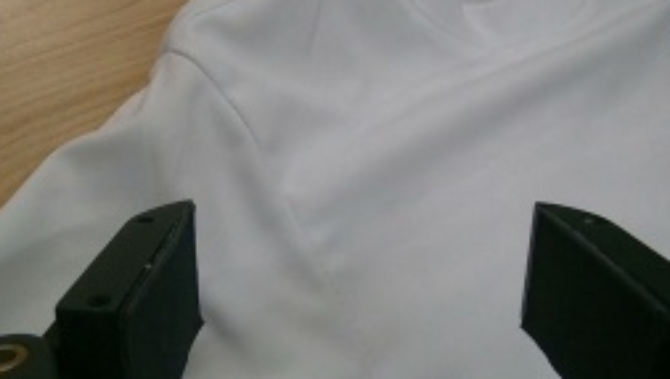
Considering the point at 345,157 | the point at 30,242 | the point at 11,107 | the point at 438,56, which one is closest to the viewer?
the point at 30,242

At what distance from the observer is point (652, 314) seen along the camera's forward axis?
6.8 centimetres

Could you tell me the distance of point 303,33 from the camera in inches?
6.65

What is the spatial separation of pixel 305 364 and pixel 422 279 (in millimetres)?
36

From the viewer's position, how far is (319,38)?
17.0cm

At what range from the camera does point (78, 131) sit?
0.431 ft

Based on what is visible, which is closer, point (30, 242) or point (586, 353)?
point (586, 353)

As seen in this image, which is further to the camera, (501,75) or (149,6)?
(501,75)

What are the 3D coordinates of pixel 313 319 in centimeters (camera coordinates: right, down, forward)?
(-0.5, 2.8, 12.5)

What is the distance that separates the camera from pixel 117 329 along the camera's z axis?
0.202 ft

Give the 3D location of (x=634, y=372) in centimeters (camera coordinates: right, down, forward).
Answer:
(3.7, 2.3, 7.1)

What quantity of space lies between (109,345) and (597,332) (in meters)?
0.064

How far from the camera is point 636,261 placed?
78 mm

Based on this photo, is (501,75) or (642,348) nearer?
(642,348)

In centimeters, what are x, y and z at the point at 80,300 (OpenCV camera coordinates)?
(-2.9, 1.3, 6.4)

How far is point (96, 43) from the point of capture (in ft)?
0.479

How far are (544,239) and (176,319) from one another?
59 millimetres

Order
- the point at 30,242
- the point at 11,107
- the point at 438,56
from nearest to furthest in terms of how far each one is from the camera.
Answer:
the point at 30,242 < the point at 11,107 < the point at 438,56

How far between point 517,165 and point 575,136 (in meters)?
0.029

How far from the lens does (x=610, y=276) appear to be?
0.077 m

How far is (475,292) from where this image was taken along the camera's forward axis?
0.141 m

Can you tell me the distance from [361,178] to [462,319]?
4.3 centimetres
